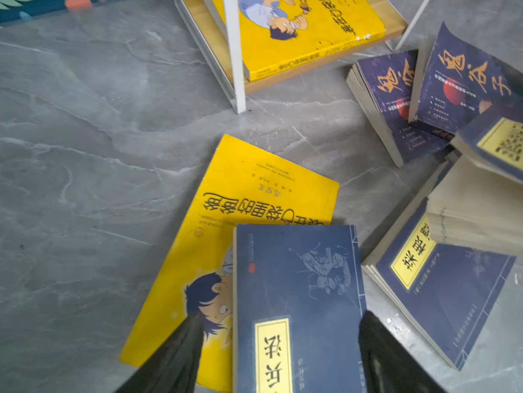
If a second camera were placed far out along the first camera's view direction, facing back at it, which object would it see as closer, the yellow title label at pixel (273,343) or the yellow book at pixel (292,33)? the yellow book
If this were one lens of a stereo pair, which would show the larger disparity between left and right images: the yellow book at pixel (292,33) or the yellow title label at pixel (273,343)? the yellow title label
